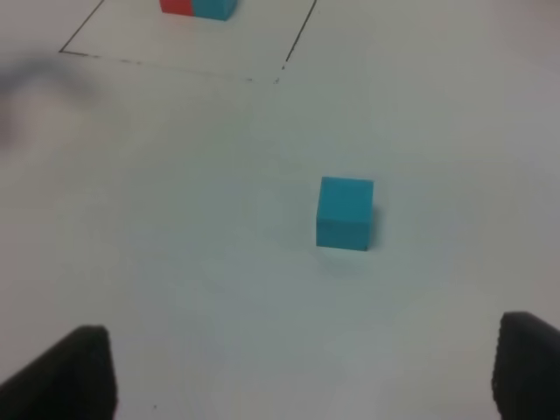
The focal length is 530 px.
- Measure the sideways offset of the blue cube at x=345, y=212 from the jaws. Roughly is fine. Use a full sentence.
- The horizontal offset in the image from the tool tip to the blue cube at x=345, y=212 is 5 centimeters to the right.
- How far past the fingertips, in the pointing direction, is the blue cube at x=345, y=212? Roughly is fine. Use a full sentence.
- Depth-wise, along the approach, the blue cube at x=345, y=212 lies in front of the fingers by 26 centimeters.
